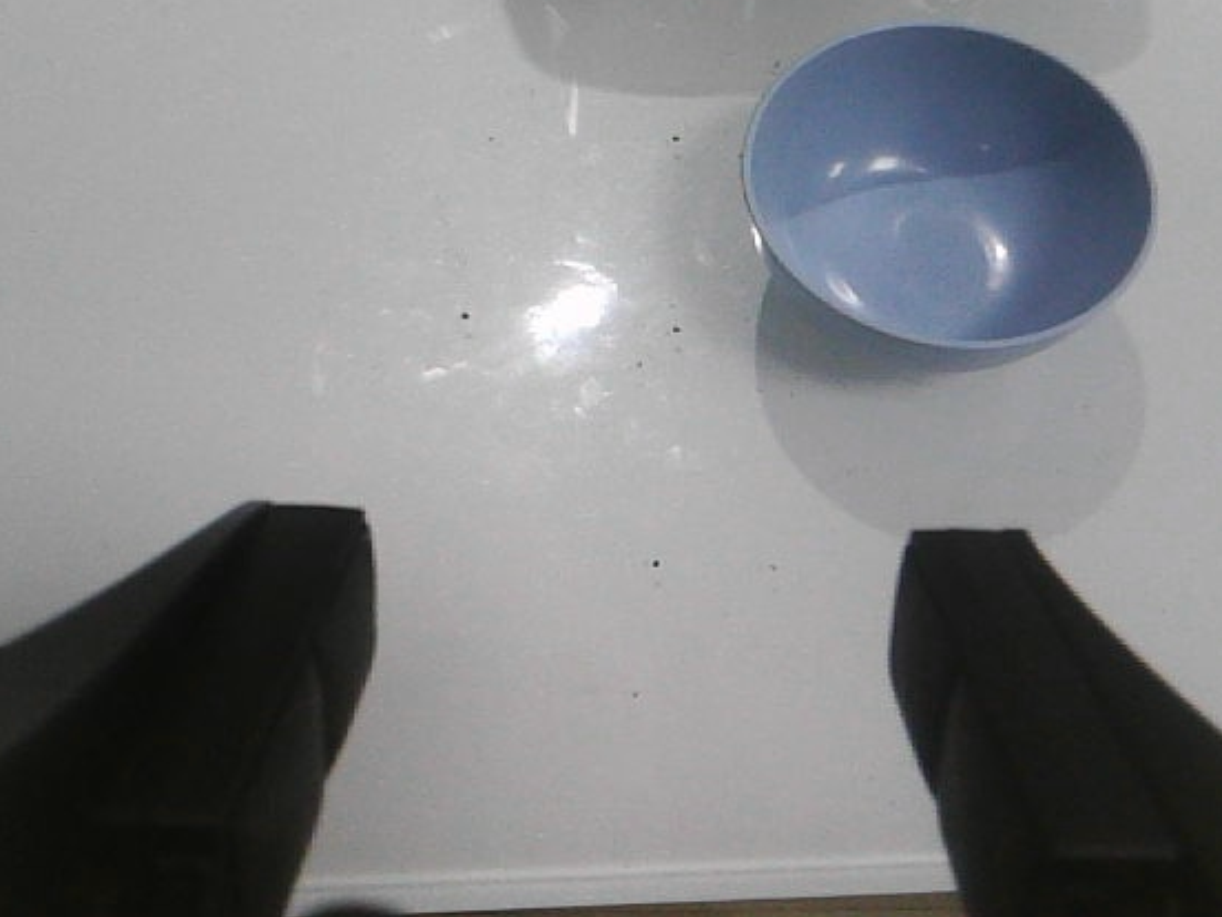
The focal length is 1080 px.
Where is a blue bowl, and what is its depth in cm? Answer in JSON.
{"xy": [950, 189], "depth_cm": 41.6}
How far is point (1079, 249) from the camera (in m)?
0.374
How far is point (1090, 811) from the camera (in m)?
0.074
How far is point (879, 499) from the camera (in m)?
0.362
